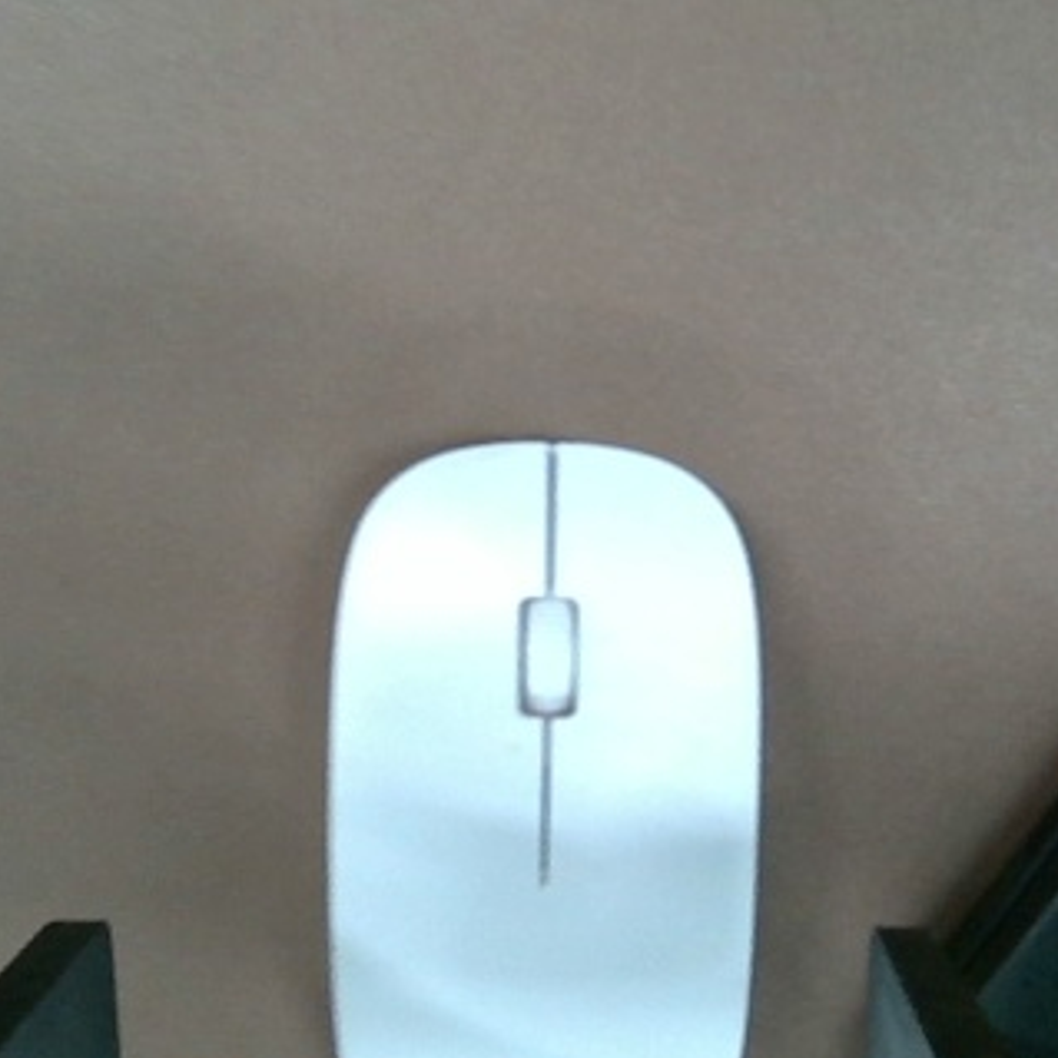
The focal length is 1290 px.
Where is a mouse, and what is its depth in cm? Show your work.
Position in the image: (545, 674)
Endpoints: (330, 815), (757, 815)
Span in the image = 757 - 330 = 427 px
Physical span ≈ 5.4 cm
Distance = focal length × physical span / span in the image = 1290 × 5.4 / 427 = 16.3 cm
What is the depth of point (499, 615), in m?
0.159
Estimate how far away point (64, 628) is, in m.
0.183
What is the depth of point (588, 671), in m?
0.159
